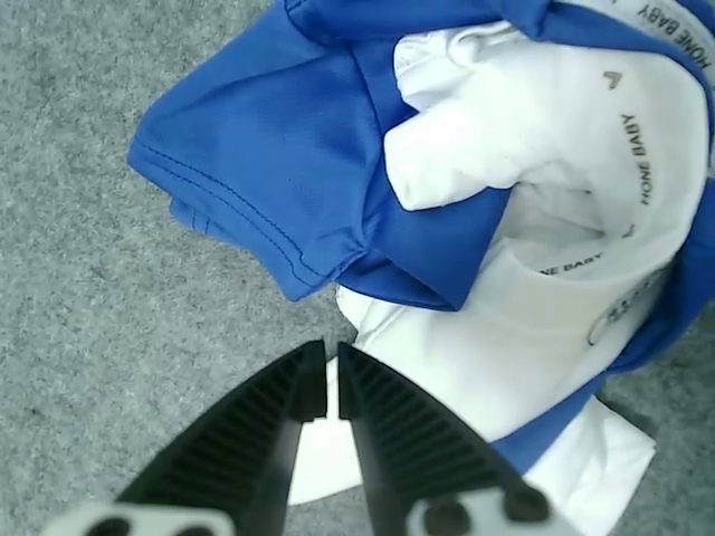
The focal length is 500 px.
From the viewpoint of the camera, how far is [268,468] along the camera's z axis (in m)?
0.087

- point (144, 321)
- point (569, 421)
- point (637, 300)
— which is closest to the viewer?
point (637, 300)

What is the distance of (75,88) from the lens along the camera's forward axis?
0.806ft

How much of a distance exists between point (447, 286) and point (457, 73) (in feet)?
0.204

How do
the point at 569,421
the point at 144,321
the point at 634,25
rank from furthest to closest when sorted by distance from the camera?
the point at 144,321 → the point at 569,421 → the point at 634,25

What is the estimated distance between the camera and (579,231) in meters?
0.178

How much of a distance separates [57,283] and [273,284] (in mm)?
112

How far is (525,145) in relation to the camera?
150mm

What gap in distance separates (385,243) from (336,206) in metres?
0.035

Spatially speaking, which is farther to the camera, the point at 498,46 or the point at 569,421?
the point at 569,421

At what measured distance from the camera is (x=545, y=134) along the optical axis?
148 millimetres

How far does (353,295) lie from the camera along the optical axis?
209 mm

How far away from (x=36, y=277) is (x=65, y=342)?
0.036m

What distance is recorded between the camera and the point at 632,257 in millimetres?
139

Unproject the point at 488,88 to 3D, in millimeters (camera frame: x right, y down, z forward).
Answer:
(37, -50, 141)

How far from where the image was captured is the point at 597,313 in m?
0.145

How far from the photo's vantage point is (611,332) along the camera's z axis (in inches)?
6.31

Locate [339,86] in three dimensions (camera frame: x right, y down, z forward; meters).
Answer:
(-0.006, -0.070, 0.194)

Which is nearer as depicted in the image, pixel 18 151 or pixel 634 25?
pixel 634 25

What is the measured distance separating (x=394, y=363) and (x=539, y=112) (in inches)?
3.55

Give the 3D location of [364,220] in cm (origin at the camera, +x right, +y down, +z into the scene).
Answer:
(0.3, -1.6, 16.8)

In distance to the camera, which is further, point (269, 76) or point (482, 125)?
point (269, 76)

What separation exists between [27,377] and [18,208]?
8.7 centimetres
